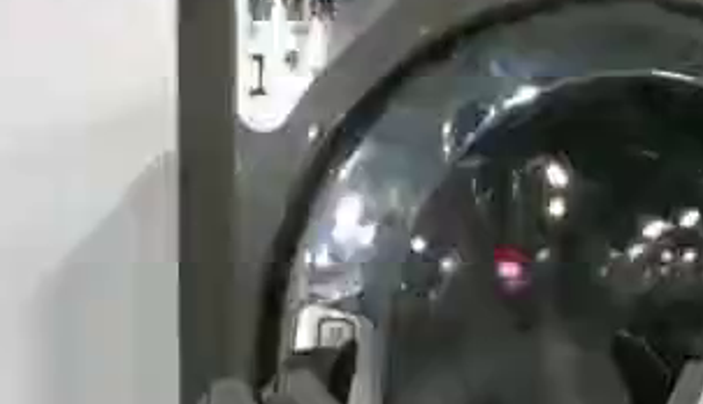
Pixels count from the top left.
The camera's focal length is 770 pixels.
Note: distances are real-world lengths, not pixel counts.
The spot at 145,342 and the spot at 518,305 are 85.6 centimetres apart.
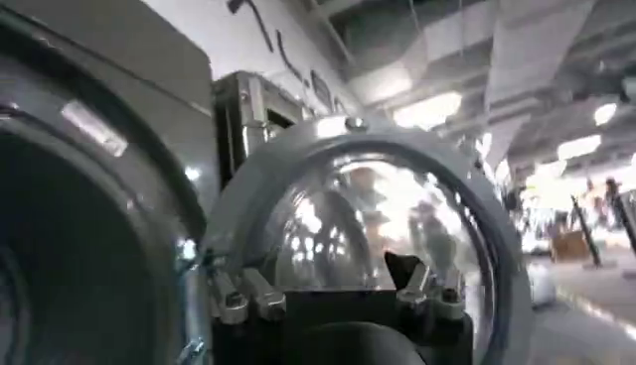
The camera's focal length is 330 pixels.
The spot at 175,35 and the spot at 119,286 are 39.6 centimetres apart.
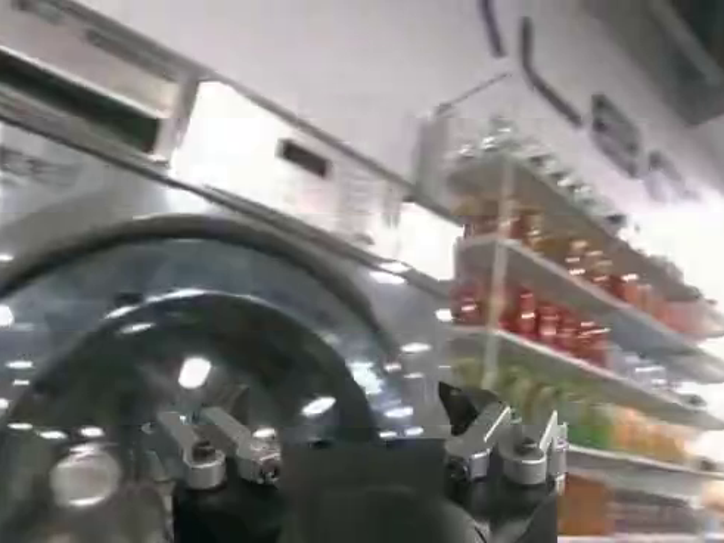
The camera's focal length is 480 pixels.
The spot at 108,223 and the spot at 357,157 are 33.5 centimetres apart.
